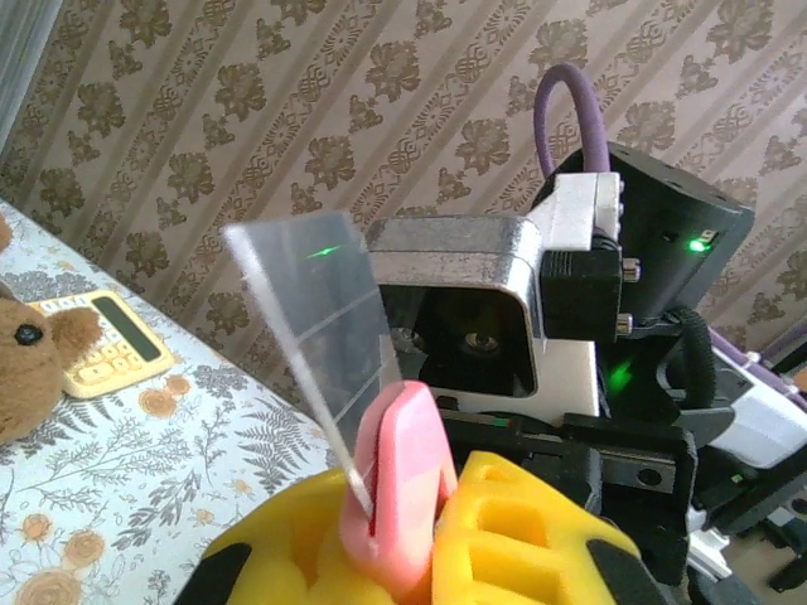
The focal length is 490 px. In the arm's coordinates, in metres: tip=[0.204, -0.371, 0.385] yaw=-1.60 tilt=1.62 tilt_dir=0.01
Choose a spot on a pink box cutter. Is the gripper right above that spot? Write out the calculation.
Pink box cutter: pixel (401, 460)
Where the gripper would land: below the image
Error right in the image: about -0.015 m
Error up in the image: about -0.021 m, ignoring height (the point only appears above the landing spot because of the viewpoint)
Image right, in the arm's axes = (cos(yaw), sin(yaw)) = (cos(-1.60), sin(-1.60)) = (-0.029, -1.000)
Image up, in the arm's axes = (-sin(yaw), cos(yaw)) = (1.000, -0.029)
Move = error right * image right + error up * image up = -0.015 * (-0.029, -1.000) + (-0.021) * (1.000, -0.029) = (-0.021, 0.016) m
Goal = tip + move = (0.204, -0.371) + (-0.021, 0.016) = (0.183, -0.355) m
Length of the move = sqrt((-0.021)^2 + 0.016^2) = 0.026 m
Lined up (within 0.02 m)? 0.026 >= 0.02, so no
